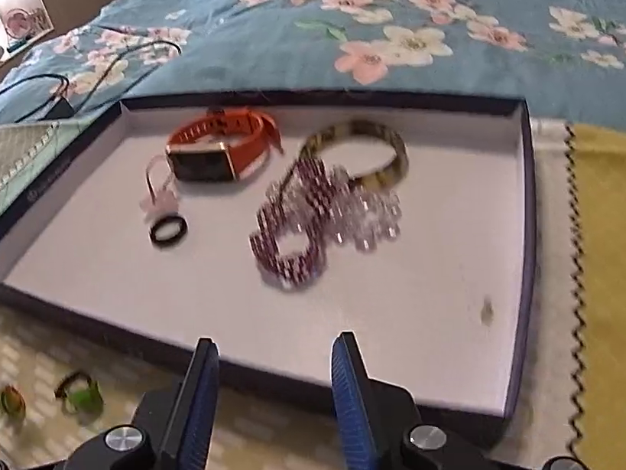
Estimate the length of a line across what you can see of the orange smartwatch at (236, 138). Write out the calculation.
Physical size: about 7.2 cm
Edge pixels: (172, 173), (273, 119)
Apparent size = sqrt((273 - 172)^2 + (173 - 119)^2) = 115 px
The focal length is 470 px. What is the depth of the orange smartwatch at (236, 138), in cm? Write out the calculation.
Distance from the camera = focal length * physical size / apparent size = 470 * 7.2 / 115 = 29.4 cm
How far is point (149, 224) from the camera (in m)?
0.273
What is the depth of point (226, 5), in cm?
88.5
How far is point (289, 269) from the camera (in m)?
0.218
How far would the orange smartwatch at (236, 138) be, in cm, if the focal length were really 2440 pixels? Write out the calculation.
Distance from the camera = focal length * physical size / apparent size = 2440 * 7.2 / 115 = 152.8 cm
